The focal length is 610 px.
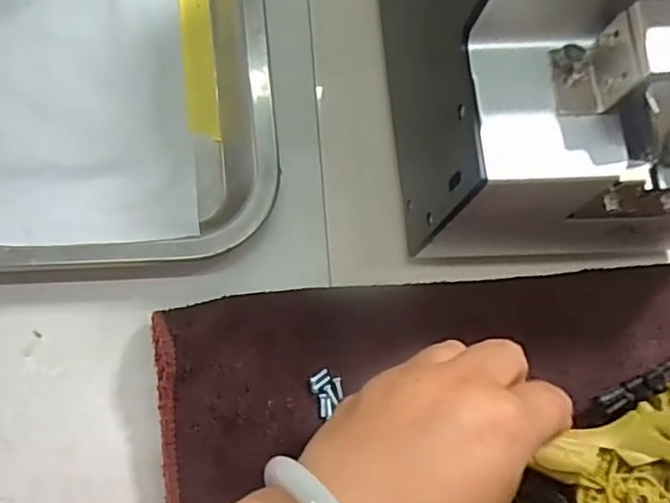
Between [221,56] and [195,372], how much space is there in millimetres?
159

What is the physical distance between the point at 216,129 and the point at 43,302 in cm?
11.7

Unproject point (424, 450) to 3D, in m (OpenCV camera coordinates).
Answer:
(0.026, 0.062, 0.192)

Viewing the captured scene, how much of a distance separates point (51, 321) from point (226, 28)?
6.57 inches

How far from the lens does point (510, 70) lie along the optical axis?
0.784 ft

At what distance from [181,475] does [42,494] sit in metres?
0.06

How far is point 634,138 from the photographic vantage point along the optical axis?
0.24 metres

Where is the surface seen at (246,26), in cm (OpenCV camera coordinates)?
(-4.5, -10.6, 30.1)

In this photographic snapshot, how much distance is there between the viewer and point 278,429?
248 millimetres

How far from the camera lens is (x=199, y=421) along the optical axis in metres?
0.24

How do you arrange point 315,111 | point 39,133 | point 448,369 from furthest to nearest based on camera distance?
point 315,111
point 39,133
point 448,369

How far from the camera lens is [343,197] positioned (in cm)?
29.9

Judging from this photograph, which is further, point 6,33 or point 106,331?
point 6,33

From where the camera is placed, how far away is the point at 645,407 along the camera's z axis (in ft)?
0.88

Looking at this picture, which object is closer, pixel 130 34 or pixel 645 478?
pixel 645 478

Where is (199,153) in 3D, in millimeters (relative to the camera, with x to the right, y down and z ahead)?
(-66, -46, 291)

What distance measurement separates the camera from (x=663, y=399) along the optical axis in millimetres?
268

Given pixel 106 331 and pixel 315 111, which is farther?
pixel 315 111

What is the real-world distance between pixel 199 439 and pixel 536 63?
185 millimetres

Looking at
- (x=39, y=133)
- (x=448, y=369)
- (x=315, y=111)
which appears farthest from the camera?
(x=315, y=111)

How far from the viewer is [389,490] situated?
0.18 meters

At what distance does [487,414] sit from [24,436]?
18.0cm

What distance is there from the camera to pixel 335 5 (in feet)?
1.10
